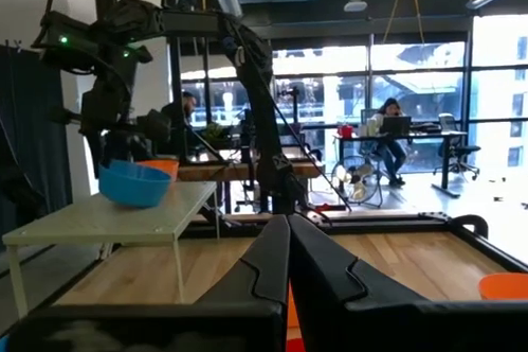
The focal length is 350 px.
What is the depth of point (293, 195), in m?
0.763
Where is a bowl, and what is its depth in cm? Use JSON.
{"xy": [134, 185], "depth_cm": 51.5}
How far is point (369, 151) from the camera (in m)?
4.003
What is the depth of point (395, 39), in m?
4.251
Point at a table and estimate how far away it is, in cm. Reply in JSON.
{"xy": [414, 135], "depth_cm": 361.6}
